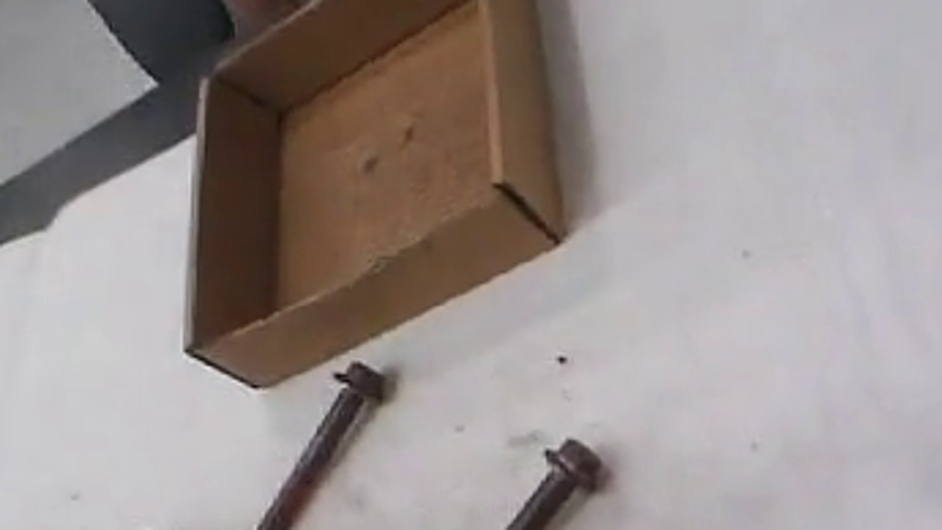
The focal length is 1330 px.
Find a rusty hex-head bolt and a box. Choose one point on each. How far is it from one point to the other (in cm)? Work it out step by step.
Rusty hex-head bolt: pixel (577, 473), depth ≈ 40.8 cm
Box: pixel (378, 168), depth ≈ 55.3 cm
Gap in the image plane ≈ 13.4 cm
Depth gap = 55.3 − 40.8 = 14.5 cm
Total distance = √(gap in the image plane² + depth gap²) = √(13.4² + 14.5²) = 19.7 cm
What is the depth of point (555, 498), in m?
0.41
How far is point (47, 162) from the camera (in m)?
0.74
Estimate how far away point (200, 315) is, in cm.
53.0
